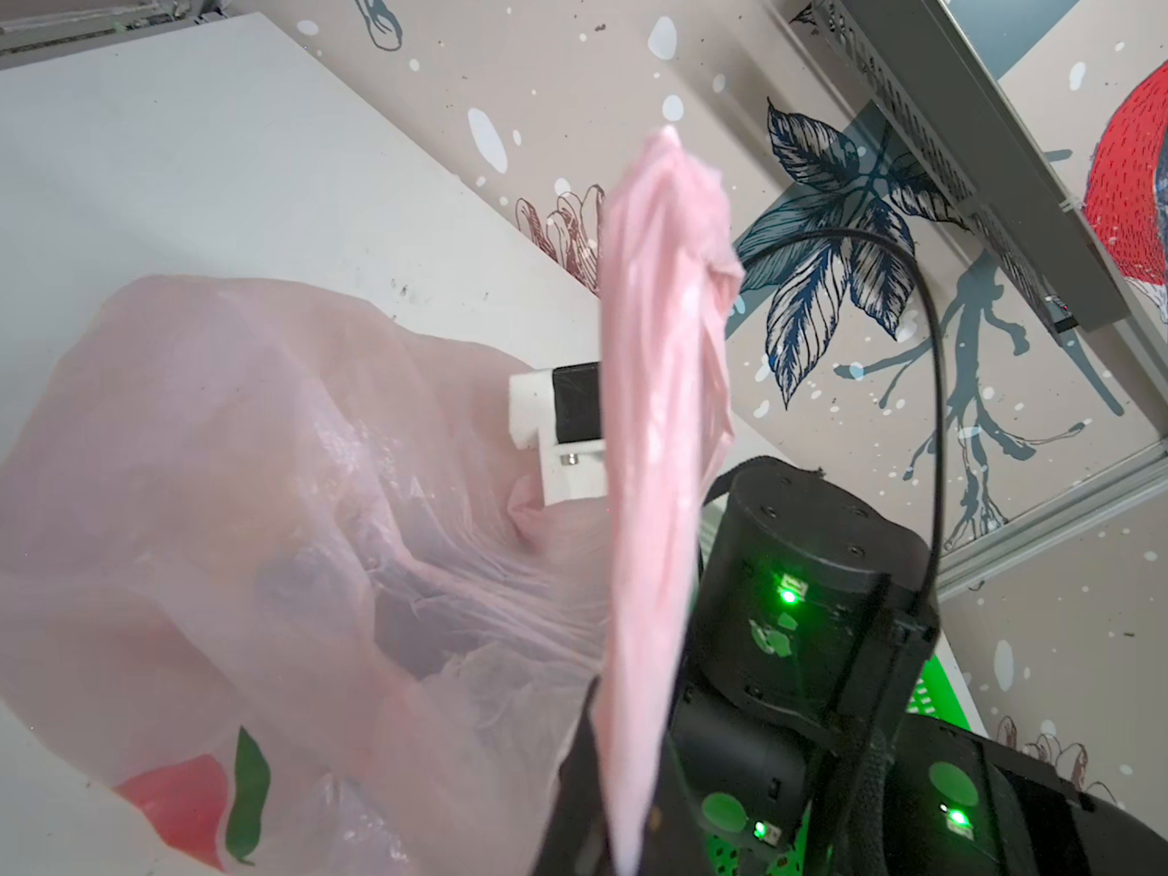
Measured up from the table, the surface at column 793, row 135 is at 10.4 inches.
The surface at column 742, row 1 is 12.0 inches above the table.
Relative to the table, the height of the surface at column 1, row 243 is 0.0 inches.
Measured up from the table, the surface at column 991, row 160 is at 14.2 inches.
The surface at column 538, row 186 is 1.7 inches above the table.
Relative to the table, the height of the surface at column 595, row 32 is 7.6 inches.
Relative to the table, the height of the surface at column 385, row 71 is 1.2 inches.
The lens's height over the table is 11.0 inches.
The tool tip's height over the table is 8.1 inches.
